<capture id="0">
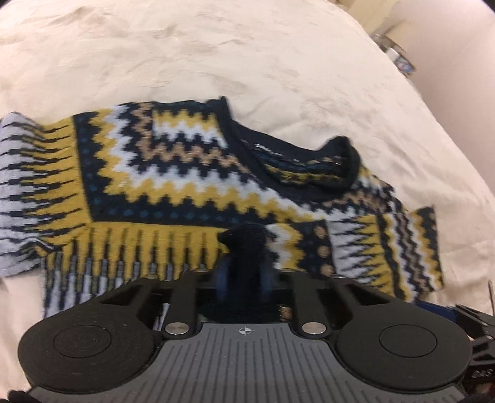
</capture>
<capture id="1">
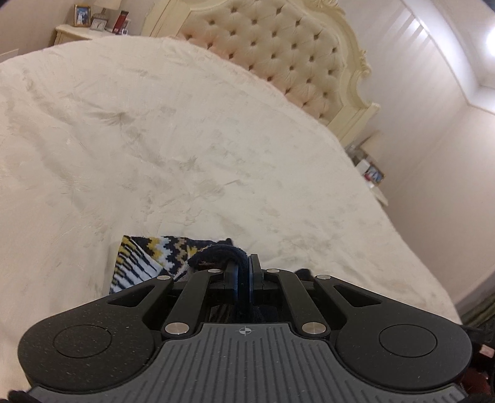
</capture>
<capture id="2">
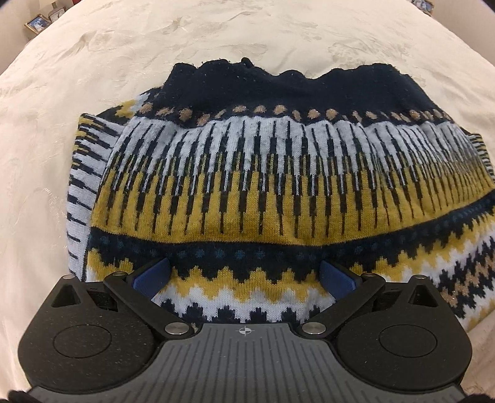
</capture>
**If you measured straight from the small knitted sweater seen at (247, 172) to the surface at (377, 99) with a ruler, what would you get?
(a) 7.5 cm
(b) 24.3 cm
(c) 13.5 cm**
c

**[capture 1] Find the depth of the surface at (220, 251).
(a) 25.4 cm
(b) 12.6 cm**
b

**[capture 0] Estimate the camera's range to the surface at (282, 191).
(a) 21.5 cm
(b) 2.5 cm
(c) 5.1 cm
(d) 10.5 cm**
a

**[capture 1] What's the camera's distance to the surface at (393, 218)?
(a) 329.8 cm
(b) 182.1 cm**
b

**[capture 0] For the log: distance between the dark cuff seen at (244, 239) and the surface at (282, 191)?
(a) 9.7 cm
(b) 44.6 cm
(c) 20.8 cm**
a

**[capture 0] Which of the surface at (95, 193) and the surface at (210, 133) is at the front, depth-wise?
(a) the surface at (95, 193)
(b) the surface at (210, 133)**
a

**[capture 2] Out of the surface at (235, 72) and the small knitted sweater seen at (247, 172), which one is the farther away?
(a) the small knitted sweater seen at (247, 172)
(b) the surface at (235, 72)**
b

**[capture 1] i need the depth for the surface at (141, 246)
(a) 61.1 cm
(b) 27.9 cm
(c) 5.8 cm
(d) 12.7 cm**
b

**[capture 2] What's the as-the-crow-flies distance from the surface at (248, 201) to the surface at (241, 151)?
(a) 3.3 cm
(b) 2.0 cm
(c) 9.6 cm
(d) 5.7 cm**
a

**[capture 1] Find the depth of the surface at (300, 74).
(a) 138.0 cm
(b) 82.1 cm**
a

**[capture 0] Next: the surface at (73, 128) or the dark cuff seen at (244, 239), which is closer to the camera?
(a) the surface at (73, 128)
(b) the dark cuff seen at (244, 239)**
b

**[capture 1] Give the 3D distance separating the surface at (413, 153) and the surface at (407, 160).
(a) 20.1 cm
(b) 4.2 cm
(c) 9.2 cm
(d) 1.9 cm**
c

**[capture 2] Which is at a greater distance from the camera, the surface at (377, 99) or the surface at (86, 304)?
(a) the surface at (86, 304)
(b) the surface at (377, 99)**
b

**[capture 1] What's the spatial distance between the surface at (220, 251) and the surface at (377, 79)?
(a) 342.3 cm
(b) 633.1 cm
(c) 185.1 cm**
c

